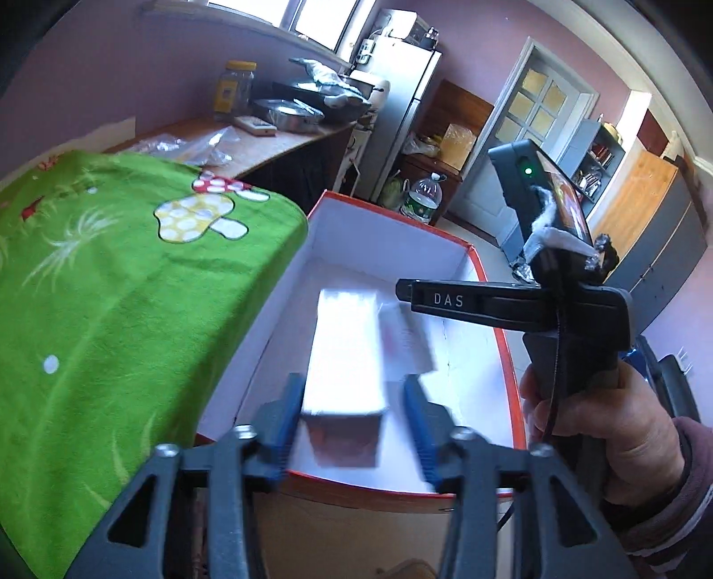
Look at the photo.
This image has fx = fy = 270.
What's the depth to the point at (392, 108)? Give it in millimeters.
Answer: about 1430mm
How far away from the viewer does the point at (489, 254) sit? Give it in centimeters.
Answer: about 226.1cm
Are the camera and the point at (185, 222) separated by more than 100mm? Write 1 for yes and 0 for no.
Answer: 1
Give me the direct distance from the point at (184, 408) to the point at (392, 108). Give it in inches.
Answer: about 75.5in
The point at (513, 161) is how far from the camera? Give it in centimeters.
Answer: about 11.2cm
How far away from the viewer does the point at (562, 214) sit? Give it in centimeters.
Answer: about 9.7cm
